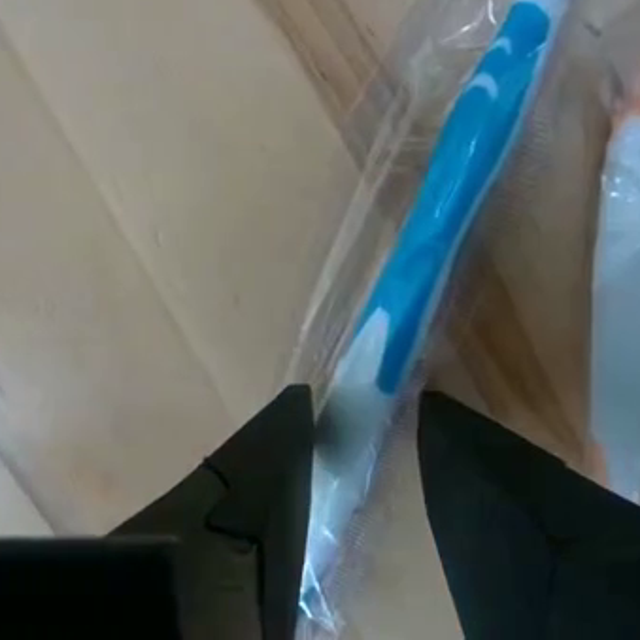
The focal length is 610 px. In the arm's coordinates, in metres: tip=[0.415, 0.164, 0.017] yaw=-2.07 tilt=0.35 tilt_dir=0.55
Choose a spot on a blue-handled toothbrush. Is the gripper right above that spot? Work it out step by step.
Blue-handled toothbrush: at (427, 284)
Where the gripper would land: (365, 412)
Offset right in the picture: about 0.012 m
Offset up in the picture: about 0.025 m
Picture right, in the arm's axes = (cos(yaw), sin(yaw)) = (cos(-2.07), sin(-2.07)) = (-0.479, -0.878)
Picture up, in the arm's axes = (-sin(yaw), cos(yaw)) = (0.878, -0.479)
Move = offset right * picture right + offset up * picture up = 0.012 * (-0.479, -0.878) + 0.025 * (0.878, -0.479) = (0.016, -0.023) m
Target = tip + move = (0.415, 0.164) + (0.016, -0.023) = (0.431, 0.141) m
Distance to move = sqrt(0.016^2 + (-0.023)^2) = 0.028 m
Lined up (within 0.02 m)? 0.028 >= 0.02, so no
